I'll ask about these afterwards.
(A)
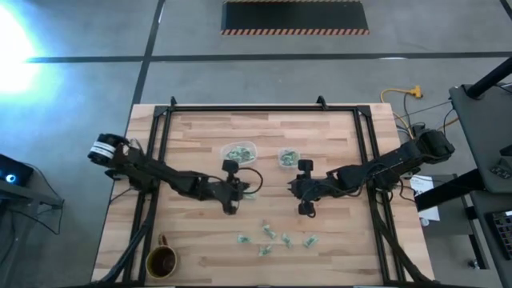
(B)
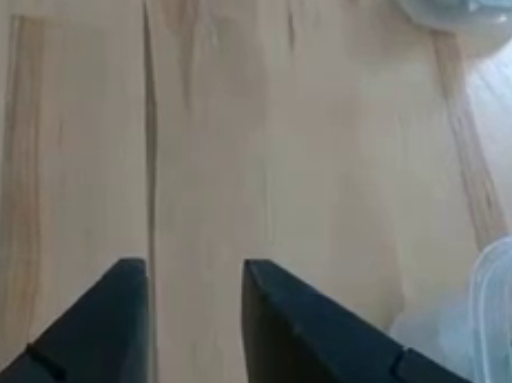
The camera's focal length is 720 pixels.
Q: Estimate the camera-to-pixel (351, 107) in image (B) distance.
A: 263 mm
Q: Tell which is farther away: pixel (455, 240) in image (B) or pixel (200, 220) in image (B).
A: pixel (455, 240) in image (B)
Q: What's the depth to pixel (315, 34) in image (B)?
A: 267 mm
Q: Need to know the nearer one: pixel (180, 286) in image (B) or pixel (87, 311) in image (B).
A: pixel (87, 311) in image (B)
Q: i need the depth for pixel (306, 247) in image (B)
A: 234 mm
